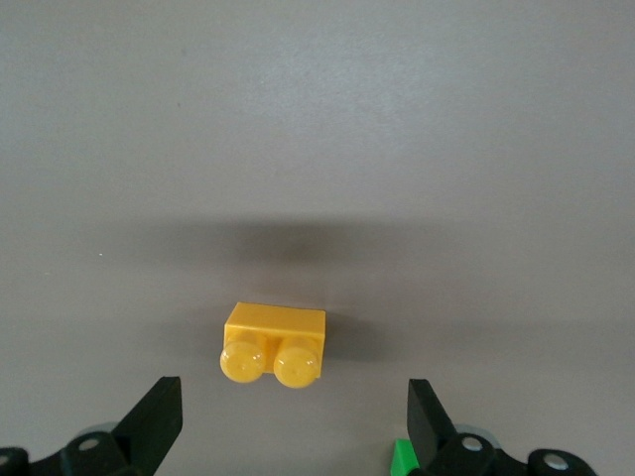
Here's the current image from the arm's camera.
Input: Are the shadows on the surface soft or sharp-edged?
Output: Soft and blurred
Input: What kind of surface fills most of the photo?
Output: A plain, smooth grey surface
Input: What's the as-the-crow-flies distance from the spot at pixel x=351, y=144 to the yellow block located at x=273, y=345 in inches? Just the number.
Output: 5.3
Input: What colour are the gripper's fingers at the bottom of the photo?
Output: The gripper's fingers are black.
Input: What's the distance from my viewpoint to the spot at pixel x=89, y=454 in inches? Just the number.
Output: 3.9
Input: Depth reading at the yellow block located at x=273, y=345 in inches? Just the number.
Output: 9.2
